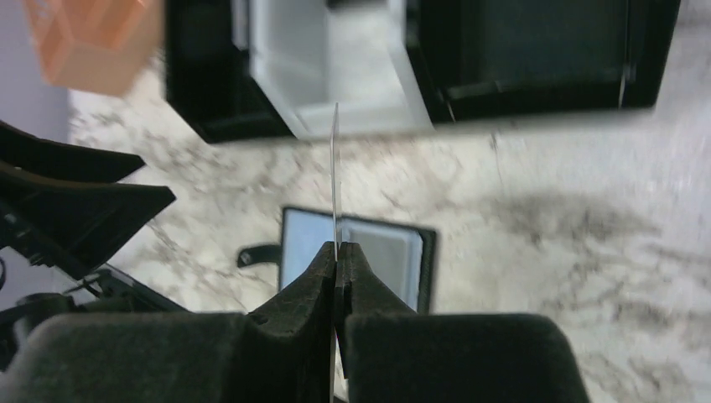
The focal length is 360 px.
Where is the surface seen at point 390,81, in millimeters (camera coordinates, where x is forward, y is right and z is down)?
(296, 26, -99)

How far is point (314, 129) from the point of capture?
296 millimetres

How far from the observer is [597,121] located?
8.78 inches

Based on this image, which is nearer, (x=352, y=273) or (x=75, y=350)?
(x=75, y=350)

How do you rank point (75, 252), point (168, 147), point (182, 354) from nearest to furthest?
point (182, 354) → point (75, 252) → point (168, 147)

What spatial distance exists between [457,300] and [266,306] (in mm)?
220

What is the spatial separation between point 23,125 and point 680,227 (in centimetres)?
84.7

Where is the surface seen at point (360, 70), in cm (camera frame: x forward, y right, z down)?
(31.0, 0.1, -11.4)

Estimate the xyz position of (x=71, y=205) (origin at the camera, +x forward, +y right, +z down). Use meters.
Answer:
(0.238, -0.190, 0.001)

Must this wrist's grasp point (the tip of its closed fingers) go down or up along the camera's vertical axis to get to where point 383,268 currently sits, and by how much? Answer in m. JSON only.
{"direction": "down", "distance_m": 0.034}

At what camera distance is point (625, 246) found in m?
0.218

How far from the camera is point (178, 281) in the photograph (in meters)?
0.470

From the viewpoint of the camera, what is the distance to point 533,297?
24.7cm

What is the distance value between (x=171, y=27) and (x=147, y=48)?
0.176m

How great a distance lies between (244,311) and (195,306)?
90 millimetres

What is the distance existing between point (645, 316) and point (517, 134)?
0.135 m

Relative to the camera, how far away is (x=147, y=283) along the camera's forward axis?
1.676 feet

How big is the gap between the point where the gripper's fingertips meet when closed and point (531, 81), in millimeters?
141

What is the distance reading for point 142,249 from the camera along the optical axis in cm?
51.4

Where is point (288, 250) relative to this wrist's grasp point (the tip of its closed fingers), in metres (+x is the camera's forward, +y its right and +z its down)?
(0.208, -0.061, 0.027)

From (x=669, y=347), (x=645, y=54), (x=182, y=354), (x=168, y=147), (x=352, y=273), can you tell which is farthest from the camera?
(x=168, y=147)

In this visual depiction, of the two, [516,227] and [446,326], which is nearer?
[446,326]

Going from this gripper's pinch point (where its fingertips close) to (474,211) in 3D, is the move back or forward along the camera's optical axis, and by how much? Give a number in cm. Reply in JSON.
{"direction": "forward", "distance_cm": 11.6}

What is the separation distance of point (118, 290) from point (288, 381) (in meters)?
0.603

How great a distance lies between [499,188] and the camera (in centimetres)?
25.5

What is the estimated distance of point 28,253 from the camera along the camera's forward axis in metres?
0.236

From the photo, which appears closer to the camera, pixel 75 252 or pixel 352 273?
pixel 352 273
